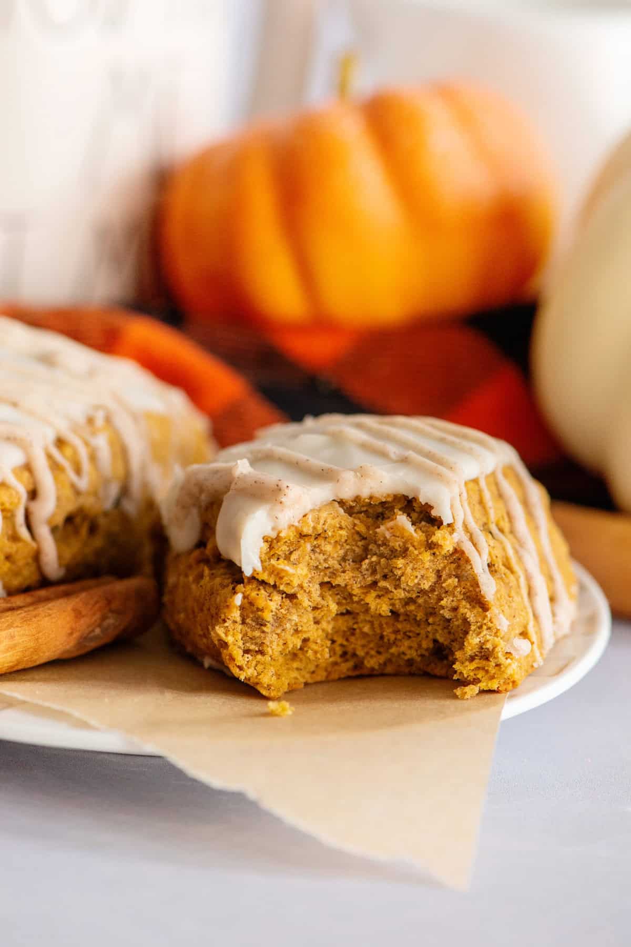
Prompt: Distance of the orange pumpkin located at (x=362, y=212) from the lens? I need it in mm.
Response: Close to 396 millimeters.

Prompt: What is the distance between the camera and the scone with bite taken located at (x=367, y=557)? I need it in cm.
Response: Somewhere near 27.7 centimeters.

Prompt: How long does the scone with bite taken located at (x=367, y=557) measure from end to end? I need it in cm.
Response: 6.8 centimeters, roughly.

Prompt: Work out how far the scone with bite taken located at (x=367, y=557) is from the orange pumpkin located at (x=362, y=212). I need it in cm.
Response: About 14.3 centimeters apart.

